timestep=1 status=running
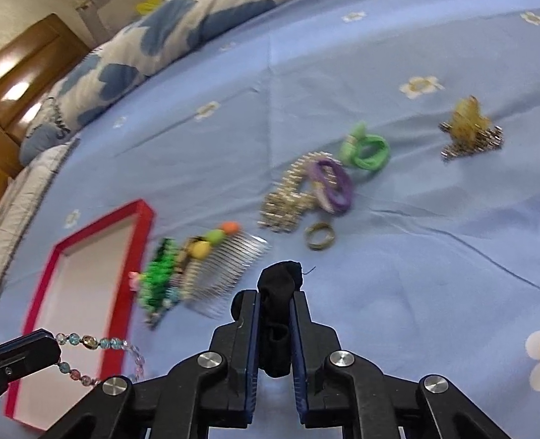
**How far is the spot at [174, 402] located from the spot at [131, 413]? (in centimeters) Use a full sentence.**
The vector from the spot at [174, 402] to the spot at [131, 413] has a length of 1.4 centimeters.

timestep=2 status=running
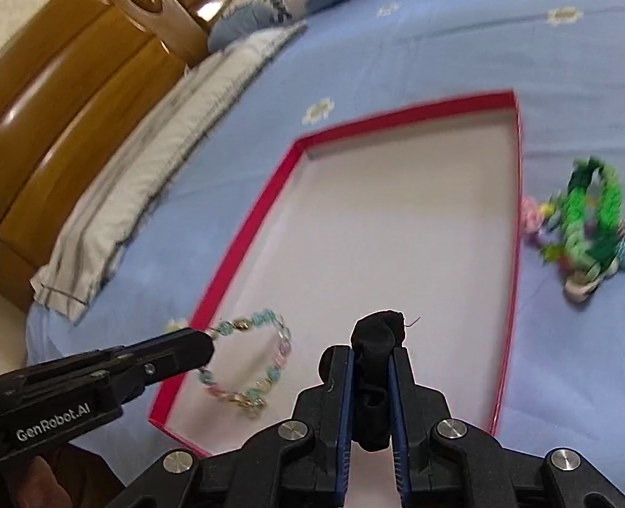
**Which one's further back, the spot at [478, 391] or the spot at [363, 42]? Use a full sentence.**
Of the spot at [478, 391] and the spot at [363, 42], the one with the larger depth is the spot at [363, 42].

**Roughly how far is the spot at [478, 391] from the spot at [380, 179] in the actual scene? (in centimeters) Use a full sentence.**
From the spot at [478, 391] to the spot at [380, 179] it is 18.4 centimeters.

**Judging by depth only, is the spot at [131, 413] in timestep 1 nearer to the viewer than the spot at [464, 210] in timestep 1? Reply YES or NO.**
YES.

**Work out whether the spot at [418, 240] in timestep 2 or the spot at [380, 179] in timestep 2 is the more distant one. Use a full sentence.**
Depth comparison of the spot at [418, 240] in timestep 2 and the spot at [380, 179] in timestep 2: the farther is the spot at [380, 179] in timestep 2.

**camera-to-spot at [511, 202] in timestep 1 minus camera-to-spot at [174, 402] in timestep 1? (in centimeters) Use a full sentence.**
The distance from the camera to the spot at [511, 202] in timestep 1 exceeds that to the spot at [174, 402] in timestep 1 by 11.3 centimeters.

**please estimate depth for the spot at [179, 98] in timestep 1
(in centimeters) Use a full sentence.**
The spot at [179, 98] in timestep 1 has a depth from the camera of 58.8 centimeters.

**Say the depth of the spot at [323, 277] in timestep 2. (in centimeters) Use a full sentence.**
Judging by eye, the spot at [323, 277] in timestep 2 is 25.3 centimeters from the camera.

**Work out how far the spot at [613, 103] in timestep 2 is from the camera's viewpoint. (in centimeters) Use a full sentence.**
Looking through the camera, the spot at [613, 103] in timestep 2 is about 19.4 centimeters away.

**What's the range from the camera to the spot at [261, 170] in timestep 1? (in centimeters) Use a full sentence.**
The distance from the camera to the spot at [261, 170] in timestep 1 is 32.7 centimeters.

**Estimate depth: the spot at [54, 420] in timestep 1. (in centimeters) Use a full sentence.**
The z-distance from the camera to the spot at [54, 420] in timestep 1 is 22.2 centimeters.

